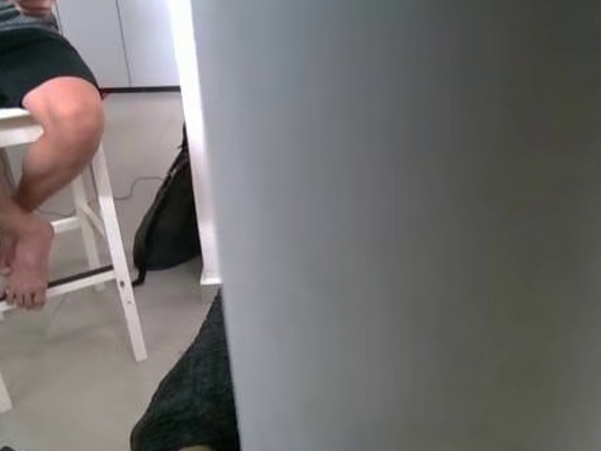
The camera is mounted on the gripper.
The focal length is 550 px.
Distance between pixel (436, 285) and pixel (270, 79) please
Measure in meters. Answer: 0.036 meters or so.
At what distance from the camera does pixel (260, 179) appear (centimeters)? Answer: I'd estimate 8.1 centimeters.
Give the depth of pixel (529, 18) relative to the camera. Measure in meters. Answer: Roughly 0.060 meters from the viewpoint.
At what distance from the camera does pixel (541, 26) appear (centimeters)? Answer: About 6.0 centimeters.
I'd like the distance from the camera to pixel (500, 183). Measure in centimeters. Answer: Its depth is about 6.8 centimeters.
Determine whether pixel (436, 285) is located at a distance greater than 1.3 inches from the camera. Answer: Yes
